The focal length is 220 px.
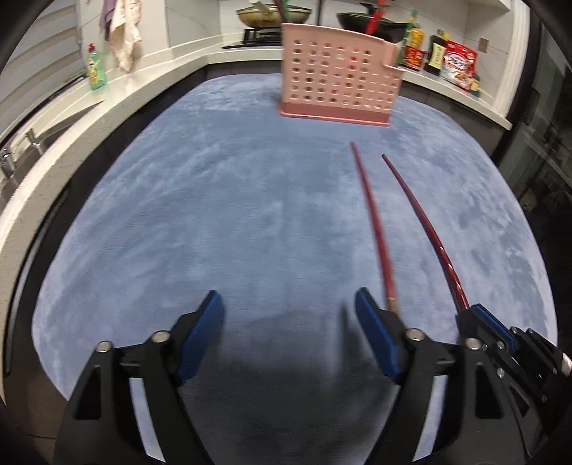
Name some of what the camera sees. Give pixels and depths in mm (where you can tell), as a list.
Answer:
- held chopstick (439, 248): 169 mm
- loose chopstick (374, 222): 181 mm
- green soap bottle (95, 68)
- holder (340, 89): 257 mm
- white counter (62, 149)

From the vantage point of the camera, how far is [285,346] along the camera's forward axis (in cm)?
12.3

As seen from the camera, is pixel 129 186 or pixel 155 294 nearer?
pixel 155 294

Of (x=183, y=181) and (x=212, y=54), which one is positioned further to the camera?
(x=212, y=54)

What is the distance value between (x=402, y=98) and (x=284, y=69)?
38.9cm

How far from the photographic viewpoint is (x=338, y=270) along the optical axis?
15.5 centimetres

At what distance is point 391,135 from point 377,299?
264 millimetres

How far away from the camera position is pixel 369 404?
0.099m

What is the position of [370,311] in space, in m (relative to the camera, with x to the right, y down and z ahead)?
(0.040, 0.038, 0.094)

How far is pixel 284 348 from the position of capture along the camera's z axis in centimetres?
12.2

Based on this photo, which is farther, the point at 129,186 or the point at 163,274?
the point at 129,186

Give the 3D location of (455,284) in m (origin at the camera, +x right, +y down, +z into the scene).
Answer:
(0.148, 0.046, 0.148)

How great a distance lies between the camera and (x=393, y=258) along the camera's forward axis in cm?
16.2

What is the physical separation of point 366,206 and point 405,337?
14.1cm

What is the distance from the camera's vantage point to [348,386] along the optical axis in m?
0.108

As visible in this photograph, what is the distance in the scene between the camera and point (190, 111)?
1.020 ft

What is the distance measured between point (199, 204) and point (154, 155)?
0.412 feet

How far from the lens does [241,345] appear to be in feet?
0.398
